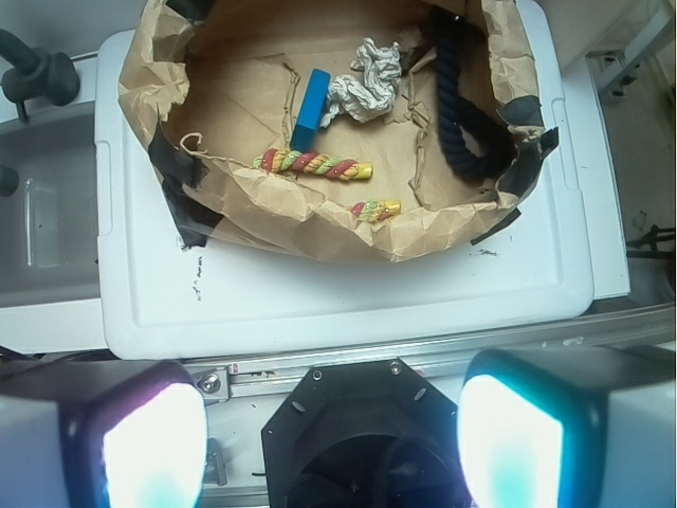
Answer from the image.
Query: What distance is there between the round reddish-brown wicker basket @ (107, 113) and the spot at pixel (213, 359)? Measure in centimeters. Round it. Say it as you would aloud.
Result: no round reddish-brown wicker basket in view
Query: Point to a blue block.
Result: (312, 109)
Query: So how far away from us is the spot at pixel (274, 108) in this picture? Measure in centimeters. Round it. Say it as you would aloud.
Result: twenty-eight centimetres
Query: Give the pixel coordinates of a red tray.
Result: not in this picture
